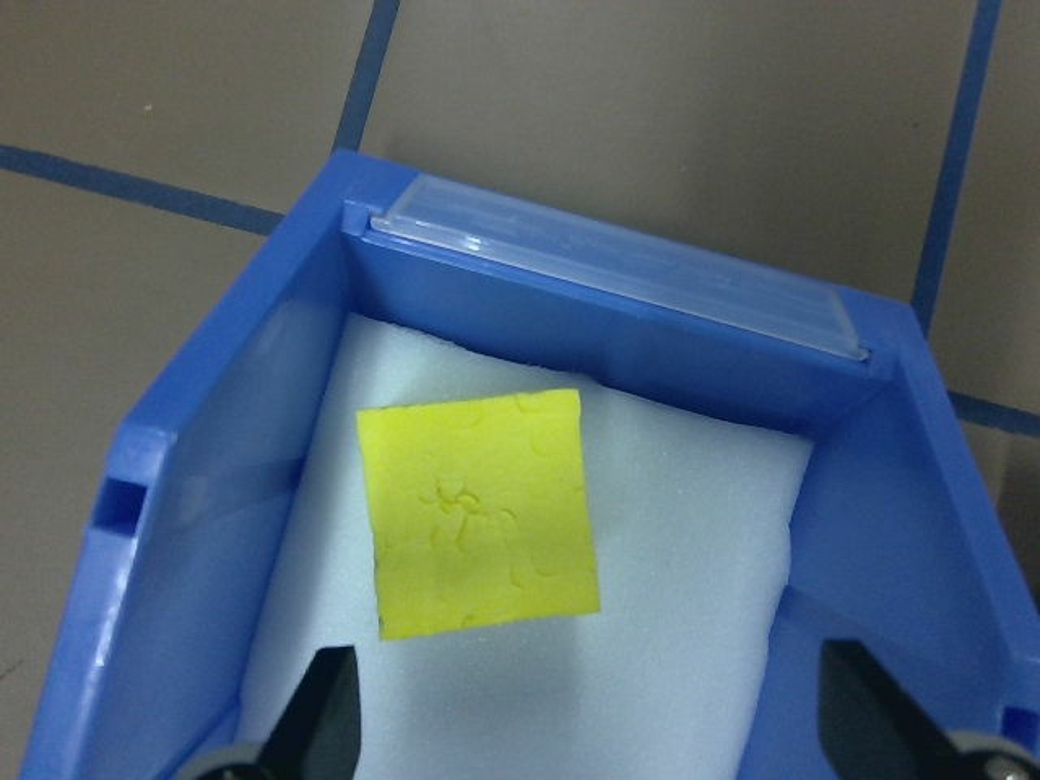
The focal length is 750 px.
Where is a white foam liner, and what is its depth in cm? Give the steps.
Position in the image: (684, 535)
Opposite edges: (290, 528), (766, 659)
Size in the image = √((766 − 290)² + (659 − 528)²) = 494 px
Real size ≈ 16.8 cm
Depth = focal length × real size ÷ size in the image = 750 × 16.8 ÷ 494 = 25.5 cm
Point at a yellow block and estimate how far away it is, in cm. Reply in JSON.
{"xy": [478, 512], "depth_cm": 20.2}
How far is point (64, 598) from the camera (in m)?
0.28
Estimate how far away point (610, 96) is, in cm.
29.7
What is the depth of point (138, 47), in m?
0.29
